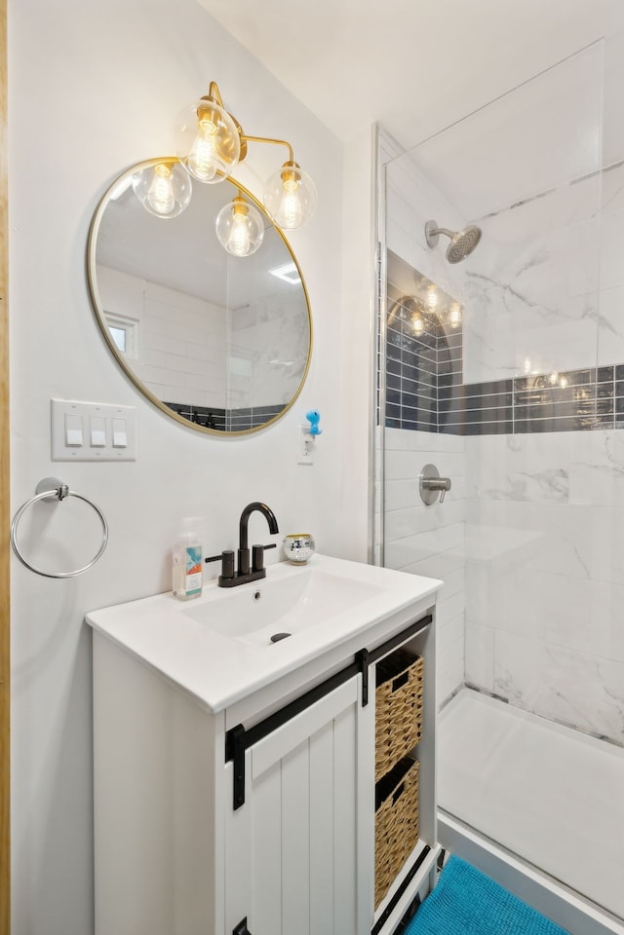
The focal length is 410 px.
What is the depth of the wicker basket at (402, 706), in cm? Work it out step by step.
Edge pixels: (395, 651), (393, 768)
Real span ≈ 31.5 cm
Span in pixels = √((395 - 393)² + (768 - 651)²) = 117 px
Depth = focal length × real span / span in pixels = 410 × 31.5 / 117 = 110.4 cm
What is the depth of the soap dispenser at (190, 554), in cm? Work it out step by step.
Edge pixels: (187, 518), (187, 600)
Real span ≈ 20.3 cm
Span in pixels = 600 - 518 = 82 px
Depth = focal length × real span / span in pixels = 410 × 20.3 / 82 = 101.5 cm
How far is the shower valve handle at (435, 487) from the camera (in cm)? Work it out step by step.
Edge pixels: (429, 463), (429, 506)
Real span ≈ 17.9 cm
Span in pixels = 506 - 463 = 43 px
Depth = focal length × real span / span in pixels = 410 × 17.9 / 43 = 170.7 cm
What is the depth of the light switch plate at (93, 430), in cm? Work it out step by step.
Edge pixels: (50, 430), (135, 430)
Real span ≈ 18.6 cm
Span in pixels = 135 - 50 = 85 px
Depth = focal length × real span / span in pixels = 410 × 18.6 / 85 = 89.7 cm
